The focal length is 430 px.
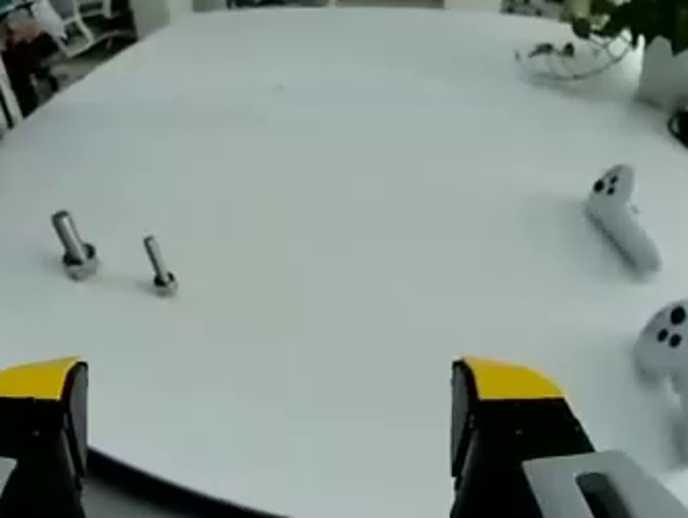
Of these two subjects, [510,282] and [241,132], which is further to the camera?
[241,132]

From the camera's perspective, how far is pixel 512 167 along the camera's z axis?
0.480 metres

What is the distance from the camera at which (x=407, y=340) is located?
1.054 feet

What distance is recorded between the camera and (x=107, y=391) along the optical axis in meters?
0.277

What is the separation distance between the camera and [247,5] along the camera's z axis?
3815 mm

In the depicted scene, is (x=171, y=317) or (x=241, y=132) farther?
(x=241, y=132)

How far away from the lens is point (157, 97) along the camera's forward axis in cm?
64.5

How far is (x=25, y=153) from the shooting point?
0.527 m

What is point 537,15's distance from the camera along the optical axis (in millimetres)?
3453

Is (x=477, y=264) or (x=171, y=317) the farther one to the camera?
(x=477, y=264)

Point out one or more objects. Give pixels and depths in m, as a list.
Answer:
- stud (72, 245): 0.339 m
- bolt (159, 268): 0.331 m

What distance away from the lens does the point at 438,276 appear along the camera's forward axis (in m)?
0.365

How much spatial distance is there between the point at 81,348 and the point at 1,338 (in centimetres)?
9.0

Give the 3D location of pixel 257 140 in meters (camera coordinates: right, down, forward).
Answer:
(-0.108, -0.150, 0.530)

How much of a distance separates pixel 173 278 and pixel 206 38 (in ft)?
2.586

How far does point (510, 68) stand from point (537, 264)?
0.491 meters

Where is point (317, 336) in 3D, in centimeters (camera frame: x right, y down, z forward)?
(-1.8, 5.8, 32.5)

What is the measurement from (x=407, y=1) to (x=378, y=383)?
4.850 metres
